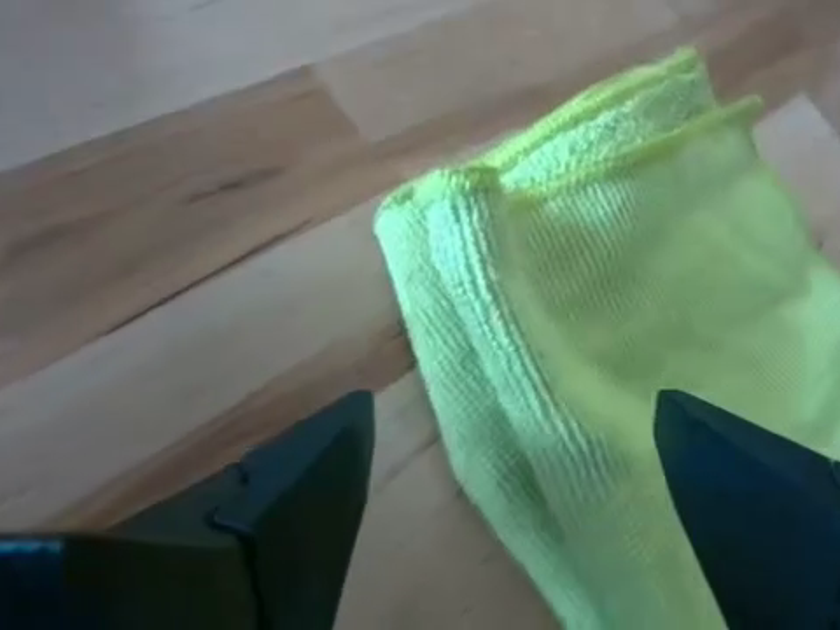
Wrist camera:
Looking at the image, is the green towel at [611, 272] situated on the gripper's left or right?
I'm going with right.
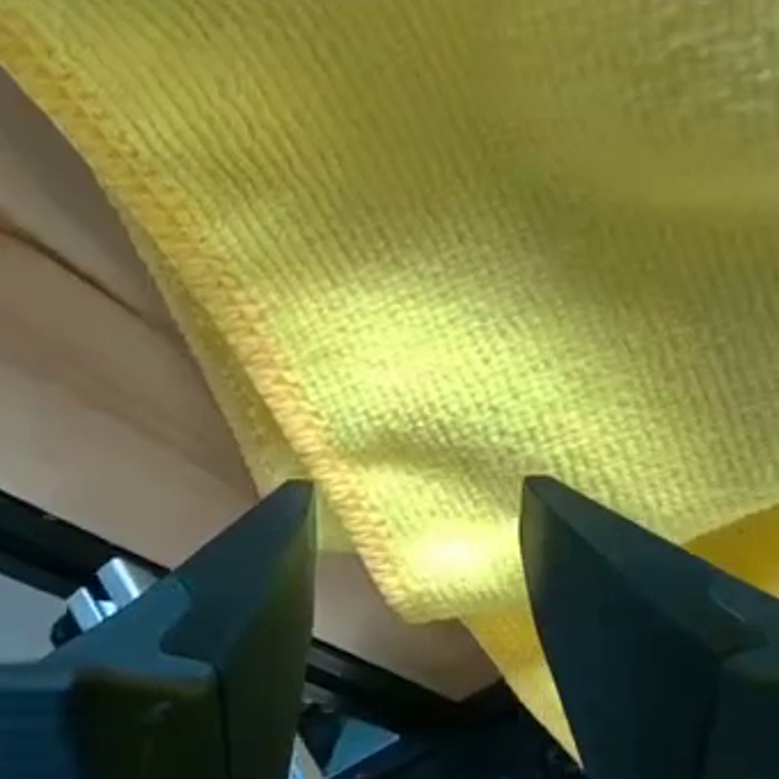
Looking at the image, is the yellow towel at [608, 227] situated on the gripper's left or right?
I'm going with right.
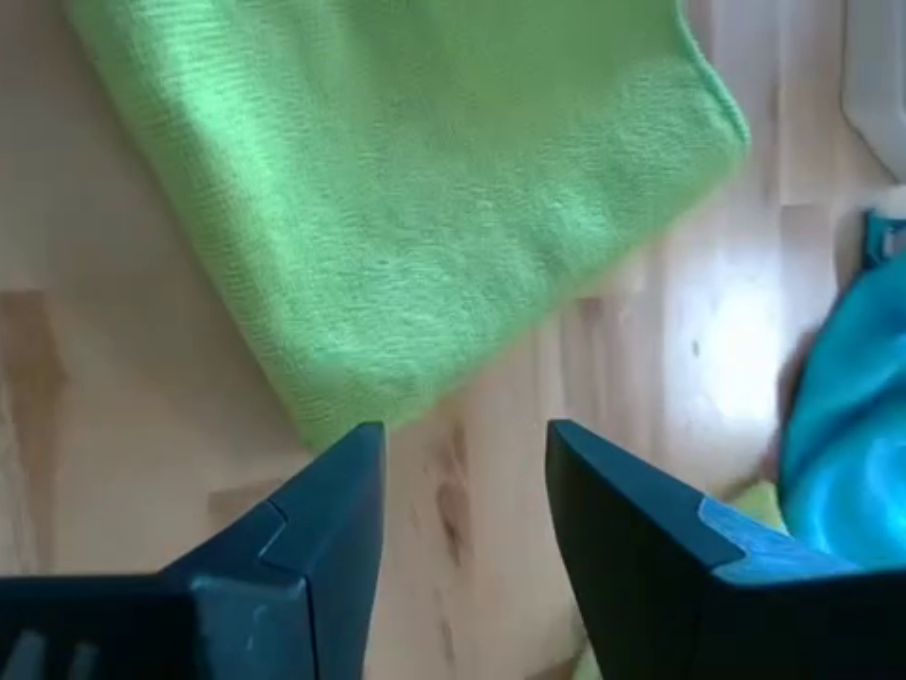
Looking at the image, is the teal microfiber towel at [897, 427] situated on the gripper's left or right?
I'm going with right.
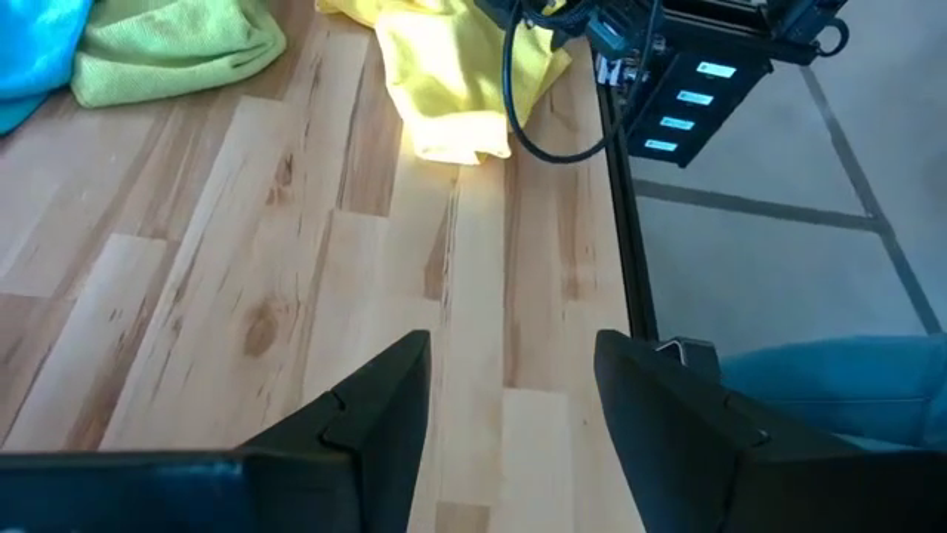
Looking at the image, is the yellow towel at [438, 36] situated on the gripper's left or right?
I'm going with left.
